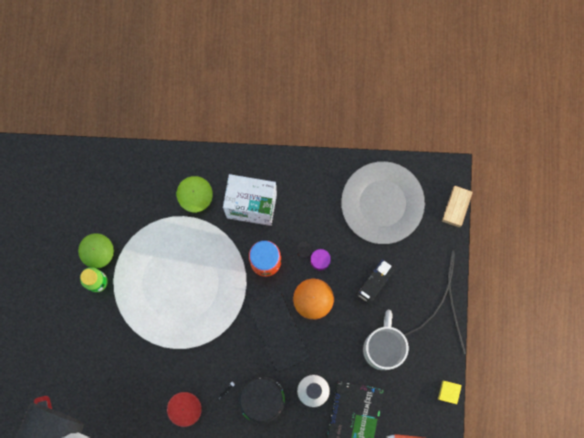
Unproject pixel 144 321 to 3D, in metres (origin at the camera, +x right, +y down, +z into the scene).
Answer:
(-0.297, 0.207, 2.667)

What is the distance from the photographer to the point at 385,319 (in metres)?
2.645

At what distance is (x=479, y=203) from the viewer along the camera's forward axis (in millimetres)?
3392

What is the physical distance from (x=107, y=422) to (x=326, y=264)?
0.540 metres

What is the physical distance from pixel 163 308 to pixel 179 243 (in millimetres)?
137

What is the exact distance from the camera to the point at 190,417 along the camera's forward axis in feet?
8.520

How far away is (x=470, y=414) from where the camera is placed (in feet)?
10.902

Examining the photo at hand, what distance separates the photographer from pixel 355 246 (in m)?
2.698

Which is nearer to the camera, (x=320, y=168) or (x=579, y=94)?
(x=320, y=168)

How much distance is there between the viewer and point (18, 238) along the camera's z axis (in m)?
2.700

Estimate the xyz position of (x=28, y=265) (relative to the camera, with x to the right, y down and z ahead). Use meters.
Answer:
(-0.535, 0.095, 2.693)

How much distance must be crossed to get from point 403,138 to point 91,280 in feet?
3.693

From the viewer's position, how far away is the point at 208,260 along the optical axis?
2.690 m

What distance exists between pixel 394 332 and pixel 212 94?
1.060 m

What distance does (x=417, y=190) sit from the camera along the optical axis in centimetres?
269.9

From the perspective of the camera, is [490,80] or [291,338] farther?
[490,80]

